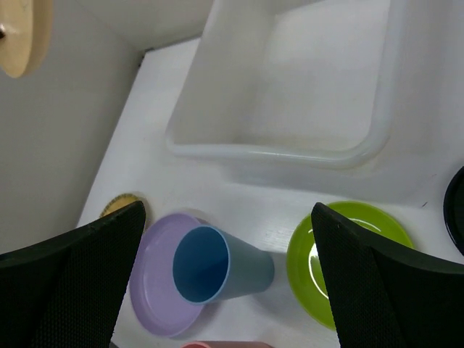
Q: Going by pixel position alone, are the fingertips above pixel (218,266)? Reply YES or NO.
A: YES
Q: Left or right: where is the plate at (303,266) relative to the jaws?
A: Right
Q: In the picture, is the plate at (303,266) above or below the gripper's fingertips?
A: Below
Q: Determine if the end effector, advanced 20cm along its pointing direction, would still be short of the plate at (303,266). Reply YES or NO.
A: NO
